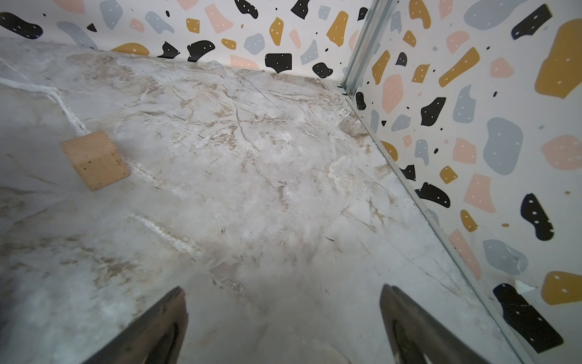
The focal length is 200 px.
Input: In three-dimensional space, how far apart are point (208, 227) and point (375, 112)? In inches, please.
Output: around 15.1 inches
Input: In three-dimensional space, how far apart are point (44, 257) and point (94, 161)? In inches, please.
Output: around 2.7 inches
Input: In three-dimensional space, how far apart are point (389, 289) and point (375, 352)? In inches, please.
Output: around 3.3 inches
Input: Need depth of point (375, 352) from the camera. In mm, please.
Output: around 145 millimeters
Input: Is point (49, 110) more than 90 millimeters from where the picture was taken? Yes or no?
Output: yes
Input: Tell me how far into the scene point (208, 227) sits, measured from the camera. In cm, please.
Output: around 17.4 centimeters
